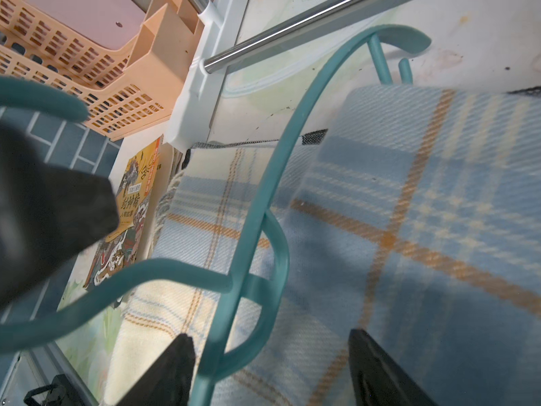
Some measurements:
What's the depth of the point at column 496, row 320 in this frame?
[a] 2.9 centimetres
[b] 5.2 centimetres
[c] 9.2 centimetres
c
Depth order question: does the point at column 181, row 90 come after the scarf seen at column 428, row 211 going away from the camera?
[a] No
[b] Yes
b
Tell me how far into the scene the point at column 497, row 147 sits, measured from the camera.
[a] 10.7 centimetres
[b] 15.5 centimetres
a
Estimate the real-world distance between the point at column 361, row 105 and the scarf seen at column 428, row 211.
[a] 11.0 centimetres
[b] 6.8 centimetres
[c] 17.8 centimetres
b
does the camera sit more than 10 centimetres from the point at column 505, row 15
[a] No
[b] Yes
b
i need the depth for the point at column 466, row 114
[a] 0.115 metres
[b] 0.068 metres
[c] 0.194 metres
a
